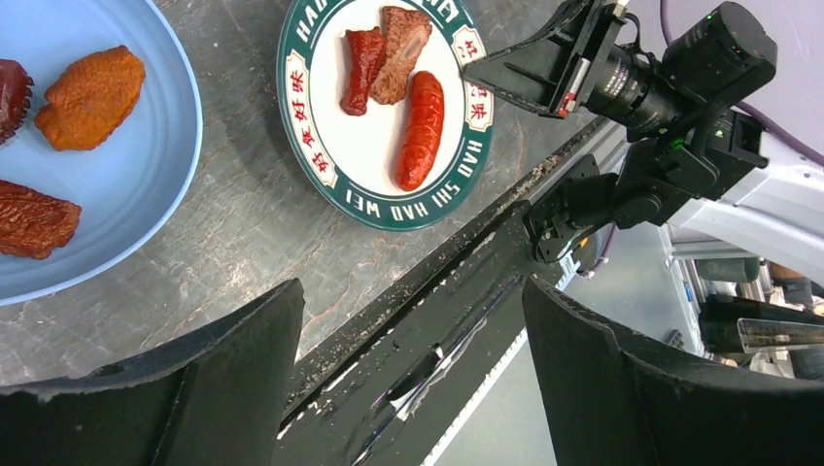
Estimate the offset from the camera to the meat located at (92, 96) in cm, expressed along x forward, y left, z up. (21.9, 17.1, 7.3)
